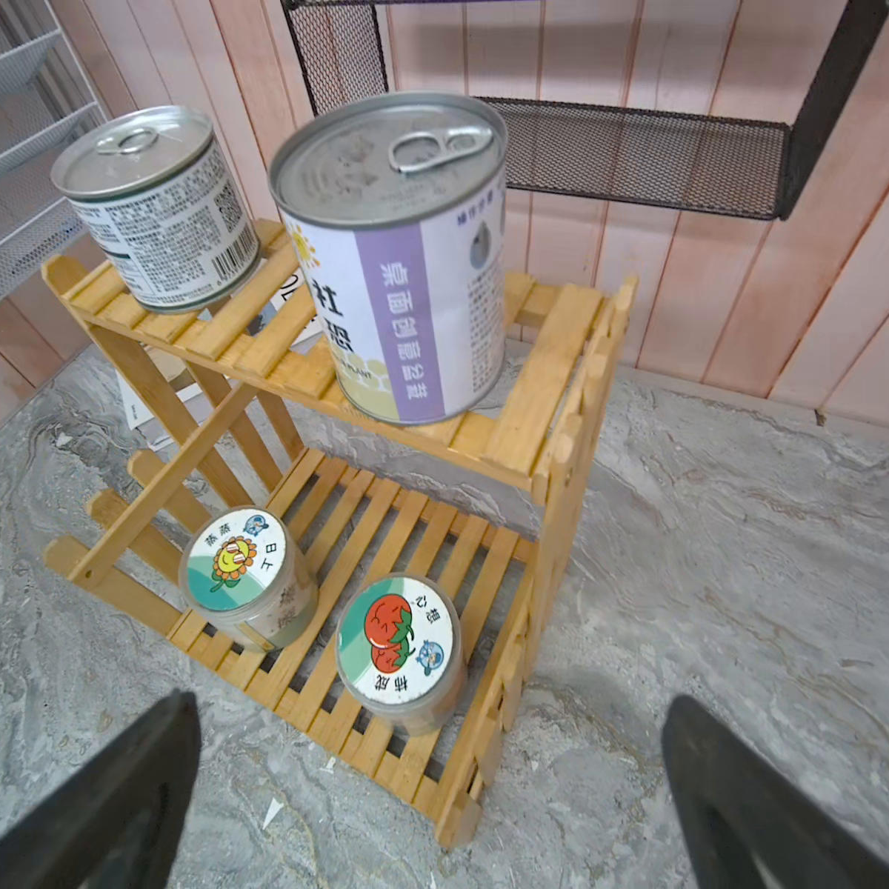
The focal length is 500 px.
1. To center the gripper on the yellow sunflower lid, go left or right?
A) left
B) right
A
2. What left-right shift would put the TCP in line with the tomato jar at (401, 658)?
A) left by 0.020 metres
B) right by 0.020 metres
A
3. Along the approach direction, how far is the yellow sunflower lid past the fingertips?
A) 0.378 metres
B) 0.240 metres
B
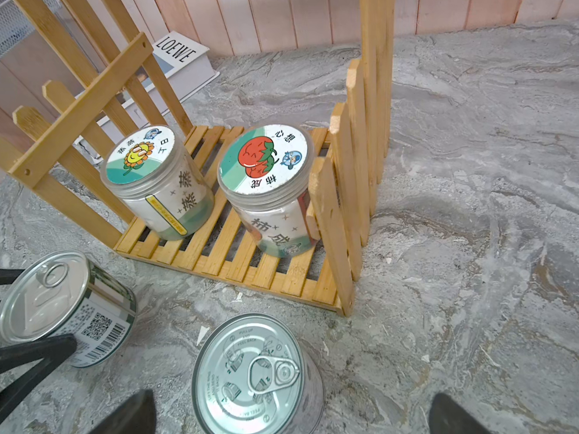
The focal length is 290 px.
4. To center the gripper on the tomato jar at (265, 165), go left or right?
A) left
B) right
A
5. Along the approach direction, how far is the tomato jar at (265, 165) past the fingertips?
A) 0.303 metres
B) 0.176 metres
B
